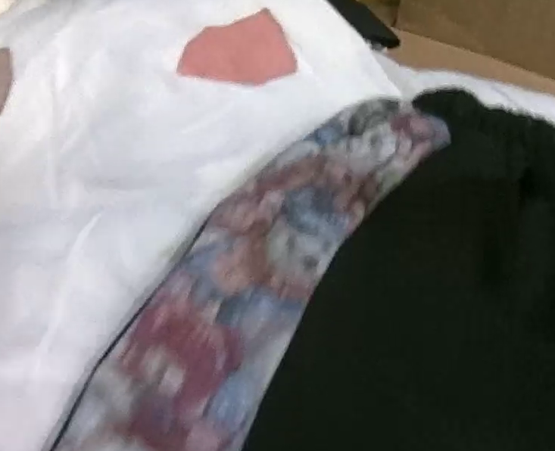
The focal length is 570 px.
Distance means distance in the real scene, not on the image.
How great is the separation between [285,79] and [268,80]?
1.0 cm

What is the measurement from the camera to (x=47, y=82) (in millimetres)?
318

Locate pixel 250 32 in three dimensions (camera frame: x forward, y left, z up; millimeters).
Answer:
(332, 20, 121)

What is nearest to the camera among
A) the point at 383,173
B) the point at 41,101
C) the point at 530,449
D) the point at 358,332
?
the point at 530,449

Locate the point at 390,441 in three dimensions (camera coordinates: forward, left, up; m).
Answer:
(0.170, -0.037, -0.071)

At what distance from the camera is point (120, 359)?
18.5cm

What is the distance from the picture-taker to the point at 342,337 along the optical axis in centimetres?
20.1

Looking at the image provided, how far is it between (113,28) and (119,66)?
0.044 meters

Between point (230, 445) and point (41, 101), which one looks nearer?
point (230, 445)

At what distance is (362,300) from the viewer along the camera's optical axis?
210 mm

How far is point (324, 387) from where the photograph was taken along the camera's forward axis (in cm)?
18.8

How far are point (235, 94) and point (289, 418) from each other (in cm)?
18.5

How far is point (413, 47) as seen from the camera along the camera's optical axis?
539 millimetres

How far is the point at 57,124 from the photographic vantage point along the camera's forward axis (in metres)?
0.292

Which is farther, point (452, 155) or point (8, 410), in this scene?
point (452, 155)

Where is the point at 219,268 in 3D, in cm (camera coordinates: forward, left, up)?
(21.3, 2.2, -1.6)

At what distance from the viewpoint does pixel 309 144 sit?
253 mm

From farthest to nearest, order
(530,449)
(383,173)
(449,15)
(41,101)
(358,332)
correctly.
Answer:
(449,15) → (41,101) → (383,173) → (358,332) → (530,449)

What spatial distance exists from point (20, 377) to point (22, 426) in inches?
0.83

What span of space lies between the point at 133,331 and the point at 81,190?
0.099 meters

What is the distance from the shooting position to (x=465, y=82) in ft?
1.349

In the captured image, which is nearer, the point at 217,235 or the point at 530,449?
the point at 530,449

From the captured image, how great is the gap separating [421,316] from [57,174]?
0.190 meters
